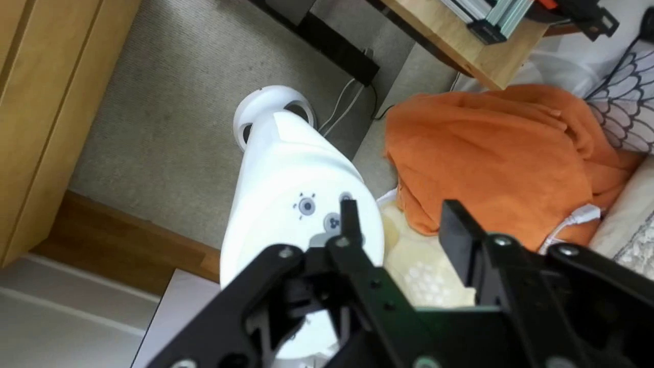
Query: How far from the camera would you say point (504, 332) is in inches? Answer in a sentence.
Result: The depth is 3.5in.
Query: Can you tell how far point (6, 84) is from the camera in inches? Tell me briefly.
Result: 24.2in or so.
Query: Distance of point (233, 100) from the lens in inches? Tell me briefly.
Result: Depth: 45.9in.
